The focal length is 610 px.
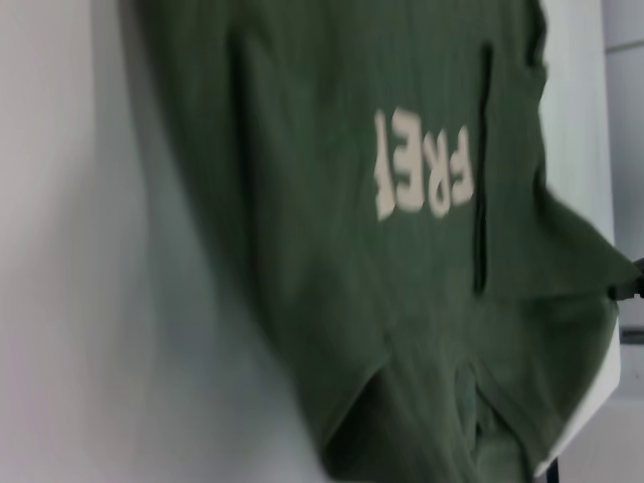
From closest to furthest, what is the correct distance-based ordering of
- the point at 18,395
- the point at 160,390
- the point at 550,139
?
1. the point at 18,395
2. the point at 160,390
3. the point at 550,139

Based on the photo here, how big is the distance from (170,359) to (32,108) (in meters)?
0.091

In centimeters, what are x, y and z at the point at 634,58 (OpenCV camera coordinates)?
(40.2, -23.5, 78.1)

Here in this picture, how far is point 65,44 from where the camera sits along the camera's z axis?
7.24 inches

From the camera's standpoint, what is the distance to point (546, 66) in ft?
1.851

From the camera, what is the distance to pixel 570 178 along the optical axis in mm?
638

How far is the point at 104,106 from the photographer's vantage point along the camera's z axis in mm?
194

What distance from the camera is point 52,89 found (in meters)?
0.180

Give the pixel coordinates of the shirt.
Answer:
[351, 303]

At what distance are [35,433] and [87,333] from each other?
0.031 m

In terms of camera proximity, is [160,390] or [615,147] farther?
[615,147]

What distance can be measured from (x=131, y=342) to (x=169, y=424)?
32 millimetres

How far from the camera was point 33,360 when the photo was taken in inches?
6.79

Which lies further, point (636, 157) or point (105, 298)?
point (636, 157)

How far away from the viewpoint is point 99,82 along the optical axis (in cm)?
19.3

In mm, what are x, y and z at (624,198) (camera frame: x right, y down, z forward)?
(400, -60, 803)

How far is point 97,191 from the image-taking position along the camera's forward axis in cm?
19.1

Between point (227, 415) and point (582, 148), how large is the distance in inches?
23.03
